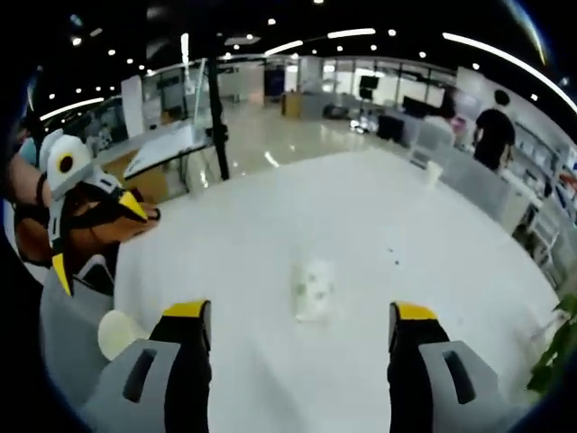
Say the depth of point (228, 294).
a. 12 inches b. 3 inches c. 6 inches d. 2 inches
a
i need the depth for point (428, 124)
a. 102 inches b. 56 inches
b
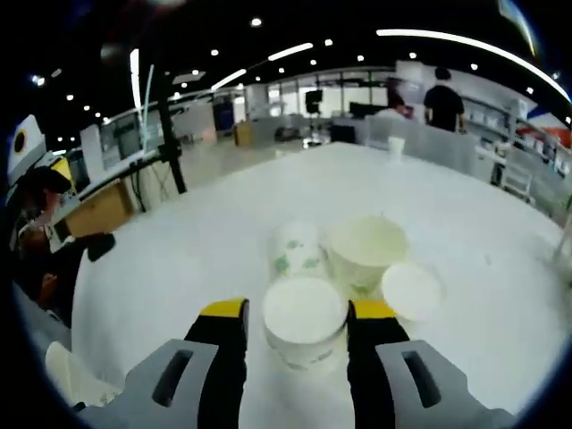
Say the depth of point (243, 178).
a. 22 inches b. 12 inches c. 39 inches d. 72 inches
a
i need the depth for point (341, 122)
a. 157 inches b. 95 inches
a
